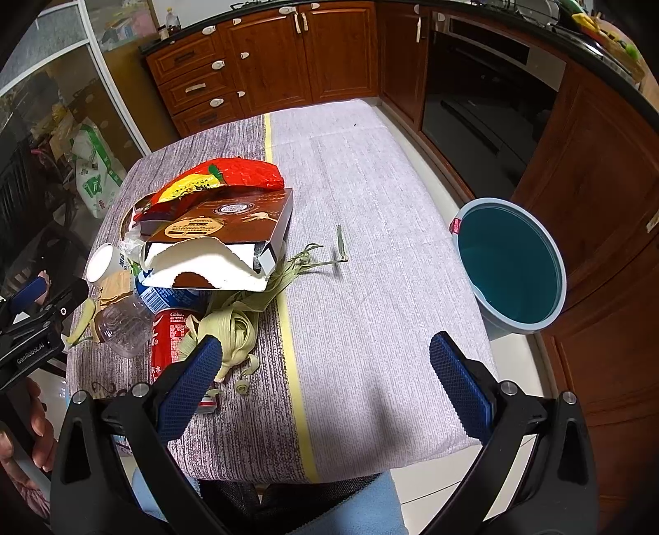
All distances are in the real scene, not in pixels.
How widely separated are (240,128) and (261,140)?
9.0 cm

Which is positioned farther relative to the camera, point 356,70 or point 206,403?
point 356,70

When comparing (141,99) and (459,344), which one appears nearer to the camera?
(459,344)

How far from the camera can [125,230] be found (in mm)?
256

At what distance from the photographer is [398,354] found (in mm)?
210

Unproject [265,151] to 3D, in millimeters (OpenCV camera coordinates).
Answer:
(-102, -189, 382)

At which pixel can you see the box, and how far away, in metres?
(223, 235), 0.169 metres

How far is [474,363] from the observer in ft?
0.250

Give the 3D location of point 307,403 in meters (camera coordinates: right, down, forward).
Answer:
(-0.016, 0.119, 0.195)

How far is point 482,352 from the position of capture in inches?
7.85

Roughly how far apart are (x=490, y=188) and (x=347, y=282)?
0.717m

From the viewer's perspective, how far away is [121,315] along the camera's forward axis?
18.3 centimetres

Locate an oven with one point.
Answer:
(490, 99)

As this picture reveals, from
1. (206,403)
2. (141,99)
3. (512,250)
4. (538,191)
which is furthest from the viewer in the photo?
(141,99)

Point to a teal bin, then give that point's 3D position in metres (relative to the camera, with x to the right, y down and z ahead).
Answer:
(511,268), at (0.381, 0.006, 0.421)

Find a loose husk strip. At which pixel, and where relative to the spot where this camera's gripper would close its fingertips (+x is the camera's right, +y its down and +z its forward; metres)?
(341, 243), offset (0.015, -0.060, 0.145)

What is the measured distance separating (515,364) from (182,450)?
2.784 ft

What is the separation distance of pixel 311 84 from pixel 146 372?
4.873 ft

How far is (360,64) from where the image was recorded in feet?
3.545

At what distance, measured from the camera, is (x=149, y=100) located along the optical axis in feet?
2.884

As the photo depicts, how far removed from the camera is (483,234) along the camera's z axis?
41.4 centimetres
